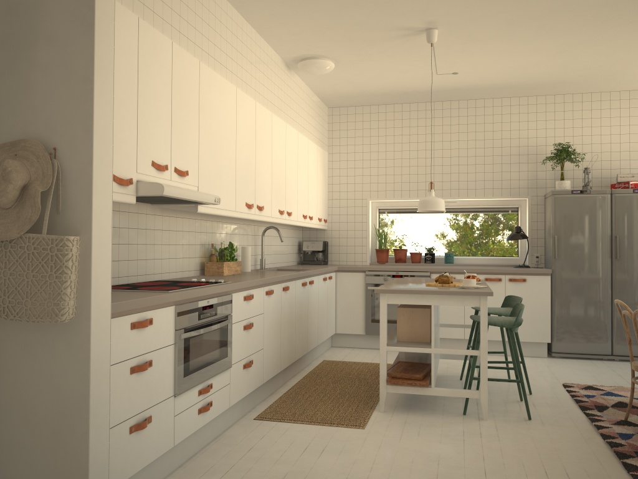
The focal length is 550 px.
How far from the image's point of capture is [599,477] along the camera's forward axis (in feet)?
9.17

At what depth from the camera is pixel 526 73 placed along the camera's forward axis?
5548 mm

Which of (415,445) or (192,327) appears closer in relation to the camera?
(192,327)

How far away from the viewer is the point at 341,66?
5.35m

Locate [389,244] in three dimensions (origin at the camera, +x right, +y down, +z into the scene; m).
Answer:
(0.88, 0.12, 6.90)

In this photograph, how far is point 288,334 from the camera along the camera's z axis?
455 centimetres

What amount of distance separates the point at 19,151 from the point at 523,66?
15.3ft

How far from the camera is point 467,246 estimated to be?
6.67 meters

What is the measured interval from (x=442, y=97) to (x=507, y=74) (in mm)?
987

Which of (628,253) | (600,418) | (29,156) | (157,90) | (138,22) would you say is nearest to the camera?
(29,156)

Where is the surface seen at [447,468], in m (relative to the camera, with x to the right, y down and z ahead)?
(0.67, 1.22, 2.90)

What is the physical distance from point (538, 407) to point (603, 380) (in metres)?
1.21

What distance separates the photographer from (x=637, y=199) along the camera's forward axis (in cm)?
560

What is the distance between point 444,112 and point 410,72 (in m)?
1.23

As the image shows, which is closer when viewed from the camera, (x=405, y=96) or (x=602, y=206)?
(x=602, y=206)

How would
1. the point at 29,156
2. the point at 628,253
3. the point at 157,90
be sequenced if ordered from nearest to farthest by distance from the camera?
the point at 29,156, the point at 157,90, the point at 628,253

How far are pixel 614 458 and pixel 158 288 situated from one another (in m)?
2.65

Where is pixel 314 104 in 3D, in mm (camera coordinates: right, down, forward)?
(-53, -1491, 6295)

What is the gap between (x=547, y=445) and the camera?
10.6 ft

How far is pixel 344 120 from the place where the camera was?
6893mm

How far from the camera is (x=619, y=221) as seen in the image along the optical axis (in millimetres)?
5640

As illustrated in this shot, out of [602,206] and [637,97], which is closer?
[602,206]

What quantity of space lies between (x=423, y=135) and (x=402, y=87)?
803 mm
